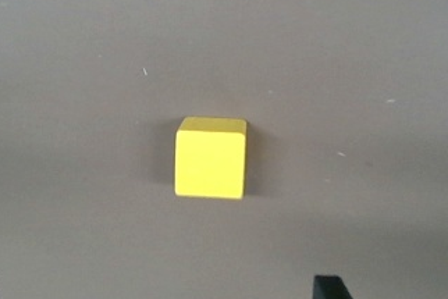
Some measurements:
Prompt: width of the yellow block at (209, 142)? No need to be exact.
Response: Approx. 5 centimeters.

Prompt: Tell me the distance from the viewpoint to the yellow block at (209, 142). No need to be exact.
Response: Approx. 39 centimeters.

